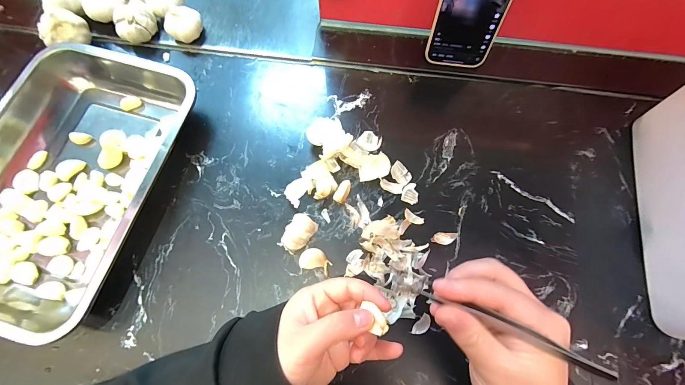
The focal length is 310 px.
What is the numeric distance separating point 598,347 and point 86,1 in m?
0.74

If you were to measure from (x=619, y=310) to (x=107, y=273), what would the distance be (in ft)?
1.74

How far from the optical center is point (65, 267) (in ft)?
1.11

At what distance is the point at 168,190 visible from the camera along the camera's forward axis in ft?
1.24

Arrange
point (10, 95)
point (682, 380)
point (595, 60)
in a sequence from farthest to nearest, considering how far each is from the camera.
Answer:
point (595, 60) > point (10, 95) > point (682, 380)

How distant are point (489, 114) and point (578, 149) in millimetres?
113

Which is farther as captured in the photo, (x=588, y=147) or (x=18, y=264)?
(x=588, y=147)

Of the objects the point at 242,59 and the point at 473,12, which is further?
the point at 242,59

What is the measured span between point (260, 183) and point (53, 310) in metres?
0.25

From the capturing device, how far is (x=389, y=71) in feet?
1.38

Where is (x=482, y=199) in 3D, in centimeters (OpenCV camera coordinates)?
(16.8, 0.8, 37.1)

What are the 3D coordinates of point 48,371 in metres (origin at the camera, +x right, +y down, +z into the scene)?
(-0.289, 0.177, 0.306)

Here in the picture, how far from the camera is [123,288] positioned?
340mm

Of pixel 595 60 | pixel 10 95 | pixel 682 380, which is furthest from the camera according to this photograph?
pixel 595 60

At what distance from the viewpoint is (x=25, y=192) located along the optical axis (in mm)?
363

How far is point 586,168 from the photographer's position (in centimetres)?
38.0

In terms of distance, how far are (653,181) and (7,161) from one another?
0.74 meters

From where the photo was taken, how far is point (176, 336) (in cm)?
32.5

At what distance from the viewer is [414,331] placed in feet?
1.07

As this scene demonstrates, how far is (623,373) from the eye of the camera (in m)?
0.31

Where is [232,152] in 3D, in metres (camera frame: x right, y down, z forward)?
(-0.140, -0.051, 0.396)

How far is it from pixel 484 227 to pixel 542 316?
181 millimetres

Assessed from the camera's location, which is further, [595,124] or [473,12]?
[595,124]
